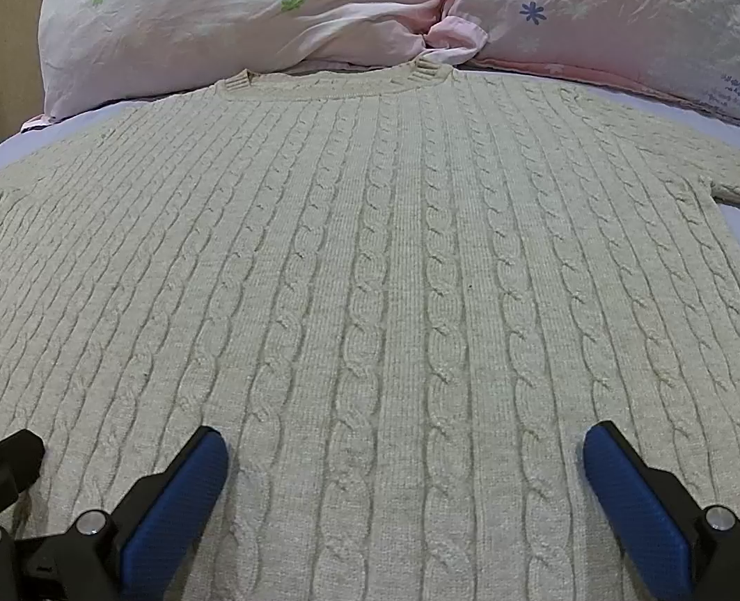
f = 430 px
[request] Give me the range from the camera to the spot at pixel column 182, row 354.
(A) 15 millimetres
(B) 140 millimetres
(C) 67 millimetres
(D) 32 millimetres
[reply] B
[request] How far into the scene is the spot at pixel column 383, row 305, counting from the camera?
(A) 1414 millimetres
(B) 152 millimetres
(C) 672 millimetres
(D) 319 millimetres
[reply] B
[request] Figure out whether the spot at pixel column 274, row 45 or the spot at pixel column 379, row 239 is nearer the camera.
(A) the spot at pixel column 379, row 239
(B) the spot at pixel column 274, row 45
[reply] A
[request] What's the depth of the spot at pixel column 348, row 314 in this frame?
(A) 150 millimetres
(B) 232 millimetres
[reply] A
[request] Hey, which is nearer the camera, the spot at pixel column 190, row 289 or the spot at pixel column 224, row 3?
(A) the spot at pixel column 190, row 289
(B) the spot at pixel column 224, row 3
[reply] A
[request] Work out how far the spot at pixel column 224, row 3 is from the spot at pixel column 182, row 354.
(A) 446 millimetres
(B) 754 millimetres
[reply] A
